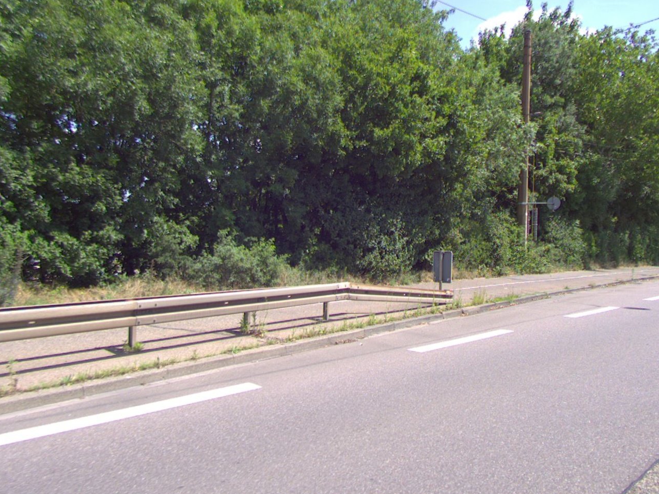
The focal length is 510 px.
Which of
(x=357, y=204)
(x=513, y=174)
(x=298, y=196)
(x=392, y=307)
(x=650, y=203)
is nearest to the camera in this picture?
(x=392, y=307)

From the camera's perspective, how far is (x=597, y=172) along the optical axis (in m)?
30.1

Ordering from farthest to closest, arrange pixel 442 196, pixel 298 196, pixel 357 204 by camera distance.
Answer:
pixel 442 196 > pixel 357 204 > pixel 298 196

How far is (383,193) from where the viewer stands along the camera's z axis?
17215 millimetres

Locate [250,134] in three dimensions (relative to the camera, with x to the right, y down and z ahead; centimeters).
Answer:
(-210, -284, 1338)

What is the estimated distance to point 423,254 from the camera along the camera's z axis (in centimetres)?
1949

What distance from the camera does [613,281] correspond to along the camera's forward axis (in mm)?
22302

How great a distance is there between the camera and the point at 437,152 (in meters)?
17.3

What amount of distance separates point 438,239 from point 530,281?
3705mm

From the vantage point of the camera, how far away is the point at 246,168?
1362 cm

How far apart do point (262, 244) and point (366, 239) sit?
11.7 feet

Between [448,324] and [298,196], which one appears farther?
[298,196]

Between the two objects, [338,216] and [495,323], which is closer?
[495,323]

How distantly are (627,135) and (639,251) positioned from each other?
7.88 meters

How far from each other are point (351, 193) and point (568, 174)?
1649cm

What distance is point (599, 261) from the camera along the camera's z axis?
32.3m

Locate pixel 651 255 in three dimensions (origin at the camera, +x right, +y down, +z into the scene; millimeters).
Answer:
(24200, 603, 40343)

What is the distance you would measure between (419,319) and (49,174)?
7728 mm

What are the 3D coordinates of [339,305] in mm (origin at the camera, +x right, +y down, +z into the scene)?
(208, 1232, 11202)

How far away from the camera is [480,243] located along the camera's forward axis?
21.8 metres

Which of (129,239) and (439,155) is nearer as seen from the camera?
(129,239)

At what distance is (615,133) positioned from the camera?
101ft

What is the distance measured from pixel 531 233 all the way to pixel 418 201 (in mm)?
9975
